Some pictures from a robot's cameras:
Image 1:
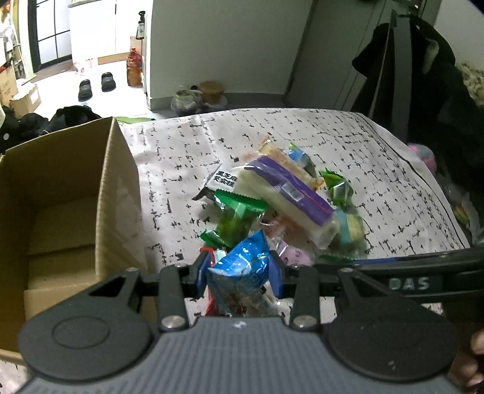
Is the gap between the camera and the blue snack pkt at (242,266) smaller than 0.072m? No.
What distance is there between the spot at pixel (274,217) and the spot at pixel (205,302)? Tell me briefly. Roughly 0.115m in a straight line.
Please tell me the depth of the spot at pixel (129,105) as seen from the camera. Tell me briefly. Looks like 1.201m.
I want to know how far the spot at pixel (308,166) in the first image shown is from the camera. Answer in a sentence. That's 0.306m.
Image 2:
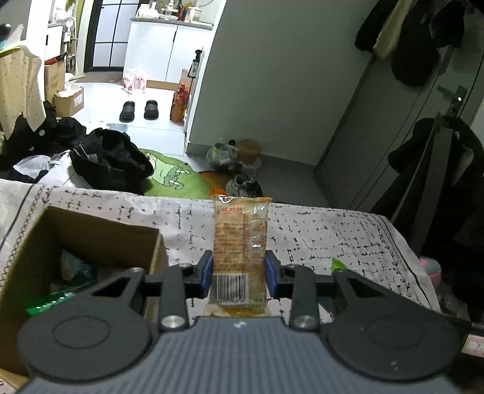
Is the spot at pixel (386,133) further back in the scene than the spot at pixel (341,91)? No.
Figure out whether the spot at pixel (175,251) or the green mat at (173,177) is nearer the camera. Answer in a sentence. It's the spot at pixel (175,251).
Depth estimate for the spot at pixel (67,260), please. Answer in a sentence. It's about 0.212m away.
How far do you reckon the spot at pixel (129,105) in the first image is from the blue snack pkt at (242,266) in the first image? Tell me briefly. Around 1.425m, point to point.
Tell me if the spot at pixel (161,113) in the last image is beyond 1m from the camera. Yes.
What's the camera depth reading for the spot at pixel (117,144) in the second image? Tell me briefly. About 0.914m from the camera.
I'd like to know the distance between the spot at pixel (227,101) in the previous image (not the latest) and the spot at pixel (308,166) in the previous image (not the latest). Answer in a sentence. I get 1.196m.
